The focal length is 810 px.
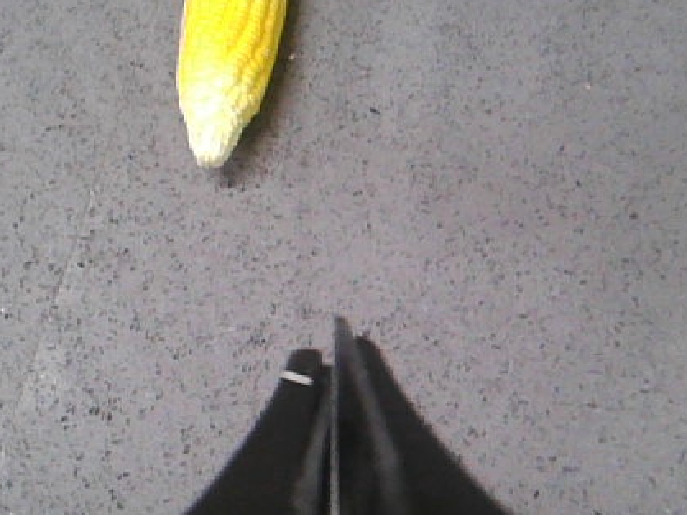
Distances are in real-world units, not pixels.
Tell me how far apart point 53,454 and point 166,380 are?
0.04 m

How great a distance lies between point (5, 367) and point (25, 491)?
1.94 inches

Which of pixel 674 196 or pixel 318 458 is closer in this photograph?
pixel 318 458

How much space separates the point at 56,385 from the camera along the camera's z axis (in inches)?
12.01

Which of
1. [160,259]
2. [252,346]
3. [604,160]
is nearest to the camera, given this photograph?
[252,346]

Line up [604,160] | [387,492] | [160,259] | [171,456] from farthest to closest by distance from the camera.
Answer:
[604,160] > [160,259] > [171,456] > [387,492]

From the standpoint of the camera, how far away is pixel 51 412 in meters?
0.30

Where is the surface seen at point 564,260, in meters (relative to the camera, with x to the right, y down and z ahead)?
(0.091, 0.001, 0.338)

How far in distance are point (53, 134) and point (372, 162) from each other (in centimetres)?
15.1

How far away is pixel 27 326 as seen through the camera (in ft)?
1.04

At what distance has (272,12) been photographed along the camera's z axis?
37.8 cm

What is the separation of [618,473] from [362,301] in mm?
109

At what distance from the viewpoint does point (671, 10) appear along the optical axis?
0.43 meters

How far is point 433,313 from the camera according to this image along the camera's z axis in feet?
1.06

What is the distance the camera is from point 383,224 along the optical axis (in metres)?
0.35

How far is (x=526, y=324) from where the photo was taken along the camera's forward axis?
1.052 feet

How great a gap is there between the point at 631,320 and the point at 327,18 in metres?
0.22

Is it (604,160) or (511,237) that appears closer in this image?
(511,237)

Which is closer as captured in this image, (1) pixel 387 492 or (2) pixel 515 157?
(1) pixel 387 492

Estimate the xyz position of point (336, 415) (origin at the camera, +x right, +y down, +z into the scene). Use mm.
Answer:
(-1, 19, 98)

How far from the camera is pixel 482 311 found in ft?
1.06

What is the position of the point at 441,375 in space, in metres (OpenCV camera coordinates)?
(0.036, 0.044, 0.308)

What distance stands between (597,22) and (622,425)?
225 millimetres
